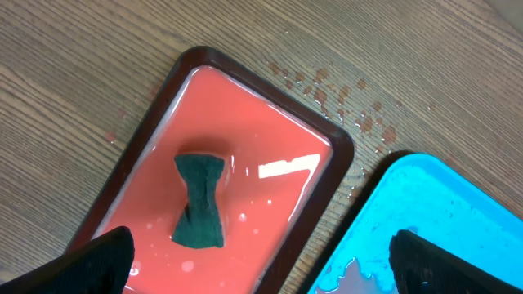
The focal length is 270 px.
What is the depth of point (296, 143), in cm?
28.7
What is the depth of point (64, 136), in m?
0.258
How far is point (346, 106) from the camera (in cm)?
30.0
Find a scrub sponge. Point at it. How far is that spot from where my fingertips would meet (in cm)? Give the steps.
Where the fingertips would meet: at (260, 241), depth ≈ 9.5 cm
Scrub sponge: at (198, 233), depth ≈ 24.8 cm
Ahead = object depth - fingertip depth = 24.8 - 9.5 = 15.3 cm
Right of the fingertips ≈ -5.9 cm
Down from the fingertips ≈ 4.7 cm
Straight-line distance = √(ahead² + right² + down²) = √(15.3² + (-5.9)² + 4.7²) = 17.1 cm
